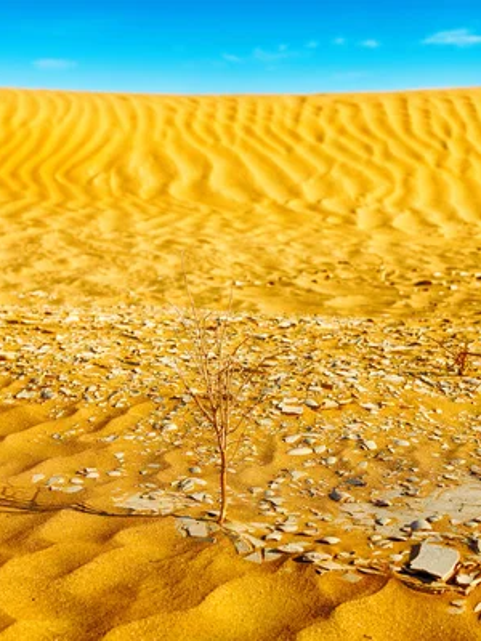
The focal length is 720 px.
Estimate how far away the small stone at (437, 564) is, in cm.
180.3
